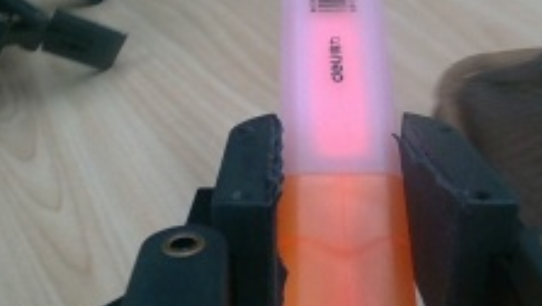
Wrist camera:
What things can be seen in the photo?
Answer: A pink and orange highlighter, black gripper jaws, a wood-grain surface, a black object at the upper left, a dark object at the right
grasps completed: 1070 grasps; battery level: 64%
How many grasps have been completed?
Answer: 1070 grasps have been completed.
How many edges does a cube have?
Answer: A cube has twelve edges.
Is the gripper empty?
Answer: No, the gripper is holding something between its jaws.
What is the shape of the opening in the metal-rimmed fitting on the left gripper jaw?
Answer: Round
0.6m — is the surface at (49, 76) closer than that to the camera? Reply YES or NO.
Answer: YES.
